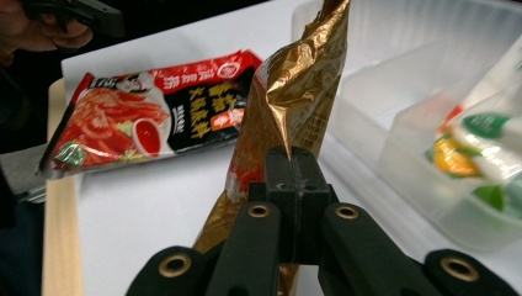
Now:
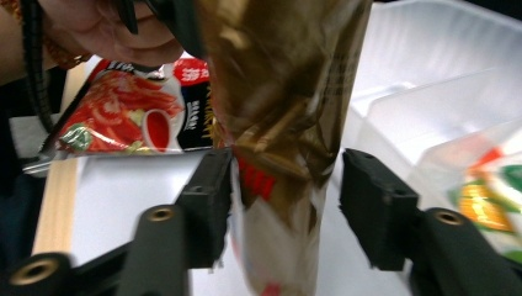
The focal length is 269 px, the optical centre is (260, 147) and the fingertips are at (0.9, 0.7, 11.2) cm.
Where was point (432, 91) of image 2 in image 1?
[397, 64]
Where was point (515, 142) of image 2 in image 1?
[473, 96]
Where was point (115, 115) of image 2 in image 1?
[104, 129]
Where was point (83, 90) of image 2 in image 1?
[68, 111]
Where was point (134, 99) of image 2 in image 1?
[121, 112]
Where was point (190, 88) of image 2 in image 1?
[172, 94]
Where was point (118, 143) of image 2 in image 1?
[112, 155]
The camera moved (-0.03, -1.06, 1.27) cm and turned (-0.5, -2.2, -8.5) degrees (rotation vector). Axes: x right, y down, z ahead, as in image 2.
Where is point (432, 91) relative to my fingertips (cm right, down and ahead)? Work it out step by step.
Match in image 1: (397, 64)
Lens distortion: small
Corrected for the turn = (397, 64) rotated by (0.5, 2.2, 8.5) degrees = (422, 82)
Disparity in x = 422 - 432 = -10 px
Pixels from centre = 422 - 260 = 162 px
Depth = (focal length * move right - pixels from centre * move ahead) / disparity = (269 * (-0.03) - 162 * 1.27) / (-10) = (-8.07 - 205.74) / (-10) = -213.81 / (-10) = 21.4 cm
Right of the camera = (x - centre x) * depth / focal length = (432 - 260) * 21.4 / 269 = 13.7 cm
Down from the camera = (y - centre y) * depth / focal length = (91 - 147) * 21.4 / 269 = -4.5 cm
Offset = (right, down, depth) - fingertips = (13.7, -4.5, 21.4) - (0.9, 0.7, 11.2) = (12.8, -5.2, 10.2) cm
Between the fingers? no
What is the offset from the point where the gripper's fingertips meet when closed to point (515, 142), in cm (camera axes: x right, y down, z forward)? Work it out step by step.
Match in image 1: (473, 96)
Lens distortion: small
Corrected for the turn = (473, 96) rotated by (0.5, 2.2, 8.5) degrees = (496, 126)
Disparity in x = 496 - 515 = -19 px
Pixels from centre = 496 - 260 = 236 px
Depth = (focal length * move right - pixels from centre * move ahead) / disparity = (269 * (-0.03) - 236 * 1.27) / (-19) = (-8.07 - 299.72) / (-19) = -307.79 / (-19) = 16.2 cm
Right of the camera = (x - centre x) * depth / focal length = (515 - 260) * 16.2 / 269 = 15.4 cm
Down from the camera = (y - centre y) * depth / focal length = (142 - 147) * 16.2 / 269 = -0.3 cm
Offset = (right, down, depth) - fingertips = (15.4, -0.3, 16.2) - (0.9, 0.7, 11.2) = (14.5, -1.0, 5.0) cm
Between the fingers? no
